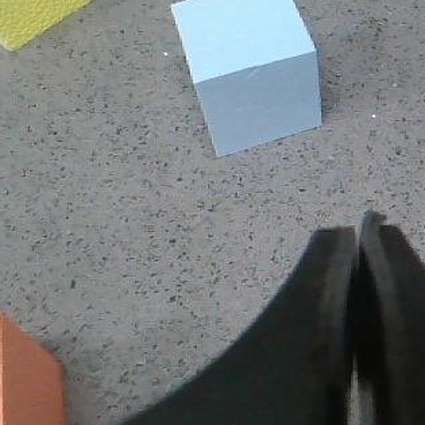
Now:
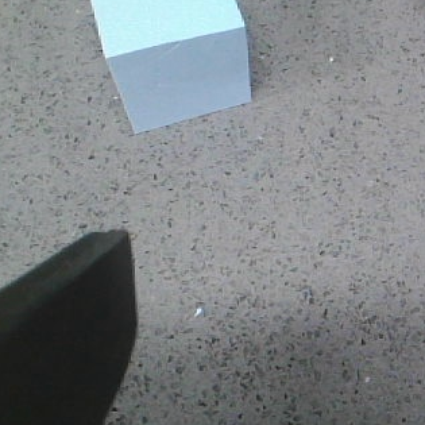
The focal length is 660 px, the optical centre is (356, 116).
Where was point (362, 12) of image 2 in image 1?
[422, 42]
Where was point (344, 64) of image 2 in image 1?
[407, 88]
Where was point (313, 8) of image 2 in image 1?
[376, 40]
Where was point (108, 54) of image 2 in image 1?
[196, 81]
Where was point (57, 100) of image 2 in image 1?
[148, 130]
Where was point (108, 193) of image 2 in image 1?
[195, 211]
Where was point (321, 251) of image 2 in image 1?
hidden
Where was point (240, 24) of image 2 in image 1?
[312, 49]
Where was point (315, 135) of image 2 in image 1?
[382, 153]
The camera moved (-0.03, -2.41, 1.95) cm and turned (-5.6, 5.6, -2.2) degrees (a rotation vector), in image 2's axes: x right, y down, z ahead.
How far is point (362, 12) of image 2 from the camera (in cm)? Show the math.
Match in image 1: (422, 42)
Lens distortion: small
Without the rotation = (422, 42) rotated by (5.6, -5.6, 2.2) degrees = (362, -22)
Shift in y = -22 - 12 = -34 px
Pixels from centre = -22 - 116 = -138 px
Depth = (focal length * move down - pixels from centre * move ahead) / shift = (660 * (-2.41) - (-138) * 1.95) / (-34) = (-1590.6 - (-269.1)) / (-34) = -1321.5 / (-34) = 38.9 cm
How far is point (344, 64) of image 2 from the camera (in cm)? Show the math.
Match in image 1: (407, 88)
Lens distortion: small
Without the rotation = (407, 88) rotated by (5.6, -5.6, 2.2) degrees = (345, 24)
Shift in y = 24 - 64 = -40 px
Pixels from centre = 24 - 116 = -92 px
Depth = (focal length * move down - pixels from centre * move ahead) / shift = (660 * (-2.41) - (-92) * 1.95) / (-40) = (-1590.6 - (-179.4)) / (-40) = -1411.2 / (-40) = 35.3 cm
